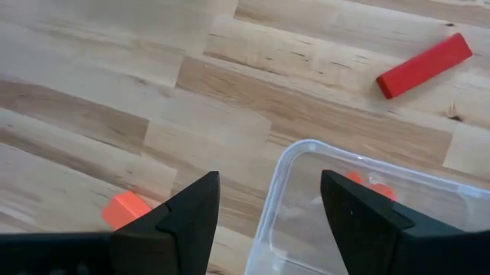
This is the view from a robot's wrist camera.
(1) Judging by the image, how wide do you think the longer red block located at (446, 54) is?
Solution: 0.9 inches
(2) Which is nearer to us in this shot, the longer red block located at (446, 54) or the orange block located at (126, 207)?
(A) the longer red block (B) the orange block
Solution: A
